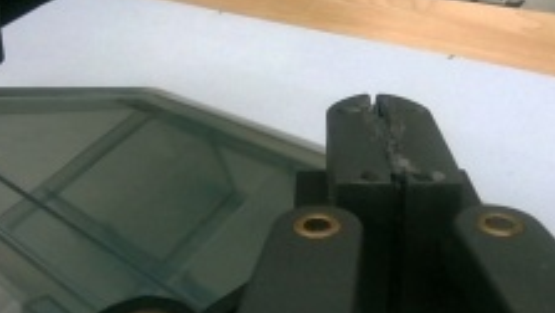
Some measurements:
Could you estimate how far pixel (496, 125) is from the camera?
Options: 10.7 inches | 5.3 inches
10.7 inches
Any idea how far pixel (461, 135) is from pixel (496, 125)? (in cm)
1.9 centimeters
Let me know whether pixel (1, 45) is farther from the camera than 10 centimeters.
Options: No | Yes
Yes
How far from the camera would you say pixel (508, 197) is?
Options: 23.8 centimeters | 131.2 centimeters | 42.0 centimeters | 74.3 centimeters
23.8 centimeters
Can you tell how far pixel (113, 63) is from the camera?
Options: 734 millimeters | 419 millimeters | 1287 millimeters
419 millimeters
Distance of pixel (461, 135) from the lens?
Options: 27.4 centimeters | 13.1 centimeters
27.4 centimeters
